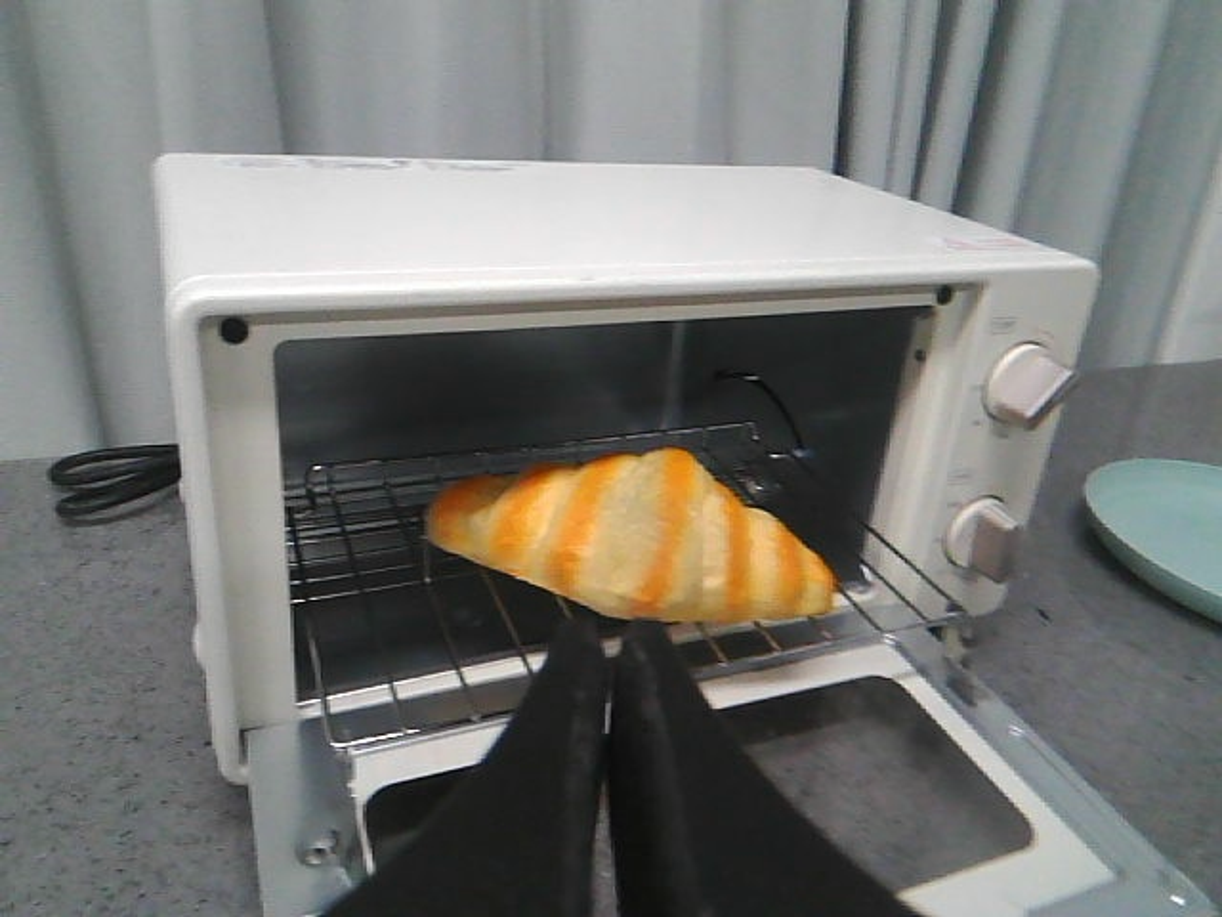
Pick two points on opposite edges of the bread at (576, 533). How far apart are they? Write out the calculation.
Actual size ≈ 14.5 cm
Edge pixels: (428, 533), (791, 533)
Size in the image = 791 − 428 = 363 px
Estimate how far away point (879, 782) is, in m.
0.380
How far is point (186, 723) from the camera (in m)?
0.400
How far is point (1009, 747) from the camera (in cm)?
36.2
